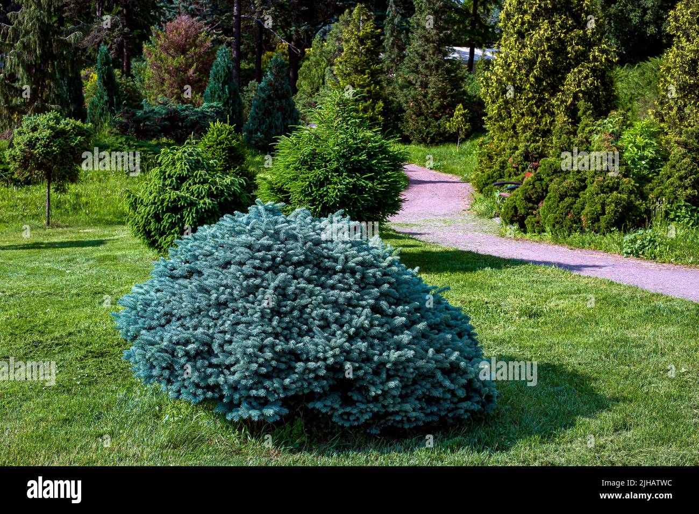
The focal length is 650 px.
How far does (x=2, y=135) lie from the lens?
1897 cm

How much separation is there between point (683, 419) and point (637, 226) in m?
7.52

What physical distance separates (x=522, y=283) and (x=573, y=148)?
5.35 metres

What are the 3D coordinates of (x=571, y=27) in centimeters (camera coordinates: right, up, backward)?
(549, 566, -1602)

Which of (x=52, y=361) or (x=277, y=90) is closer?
(x=52, y=361)

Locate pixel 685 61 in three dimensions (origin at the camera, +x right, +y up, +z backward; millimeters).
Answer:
(6958, 4050, -13438)

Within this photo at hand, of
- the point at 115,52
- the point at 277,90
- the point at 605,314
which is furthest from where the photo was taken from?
the point at 115,52

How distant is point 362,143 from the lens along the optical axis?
29.6ft

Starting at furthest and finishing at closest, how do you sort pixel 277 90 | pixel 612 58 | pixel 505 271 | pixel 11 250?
pixel 277 90 → pixel 612 58 → pixel 11 250 → pixel 505 271

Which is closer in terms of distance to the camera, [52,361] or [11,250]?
[52,361]

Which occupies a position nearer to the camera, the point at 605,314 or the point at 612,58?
the point at 605,314

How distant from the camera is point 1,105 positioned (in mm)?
18656

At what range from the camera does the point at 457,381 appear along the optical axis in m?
4.21

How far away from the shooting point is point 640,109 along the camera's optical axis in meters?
19.2

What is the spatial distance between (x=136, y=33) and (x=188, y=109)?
20458 mm

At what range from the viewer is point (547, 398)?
4.88 m

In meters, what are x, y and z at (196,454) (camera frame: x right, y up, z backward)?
(-0.92, -1.19, -3.91)

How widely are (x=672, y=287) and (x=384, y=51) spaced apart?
27.9 metres

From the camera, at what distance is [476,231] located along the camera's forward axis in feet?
43.9

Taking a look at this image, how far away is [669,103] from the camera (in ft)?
45.5

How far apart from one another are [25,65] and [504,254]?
1539 cm

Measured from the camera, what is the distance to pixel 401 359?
395cm

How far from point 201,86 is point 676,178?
67.6 ft
